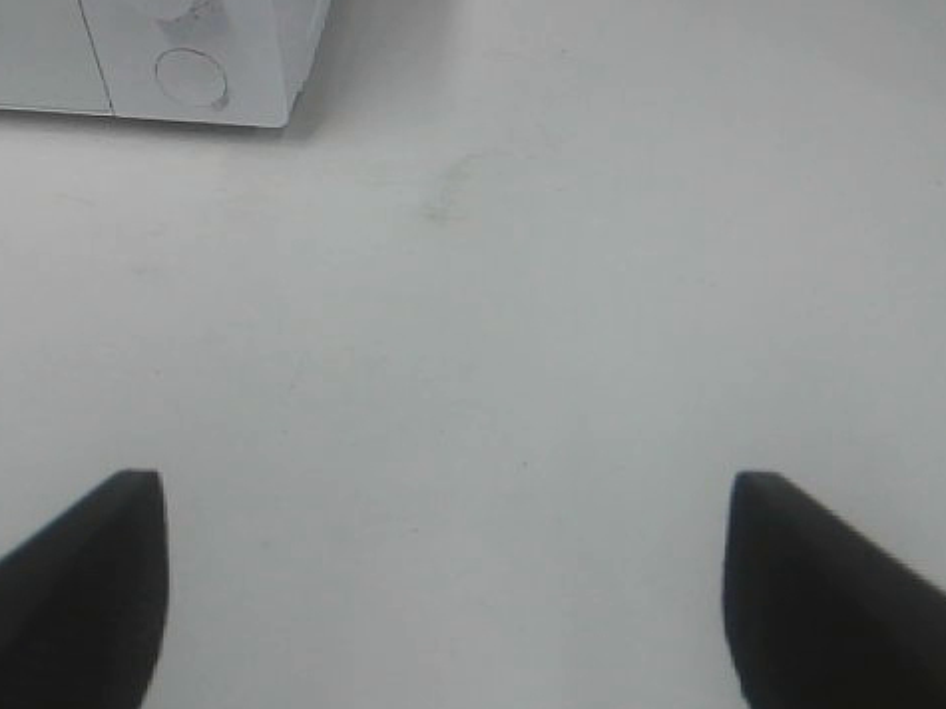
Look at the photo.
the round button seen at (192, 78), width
0.036 m, roughly.
